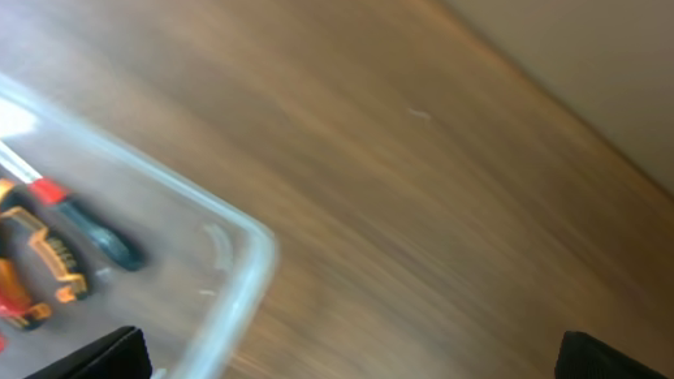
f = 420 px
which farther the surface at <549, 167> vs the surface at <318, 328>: surface at <549, 167>
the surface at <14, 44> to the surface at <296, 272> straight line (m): 0.281
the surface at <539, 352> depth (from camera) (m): 0.415
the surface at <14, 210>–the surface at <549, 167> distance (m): 0.474
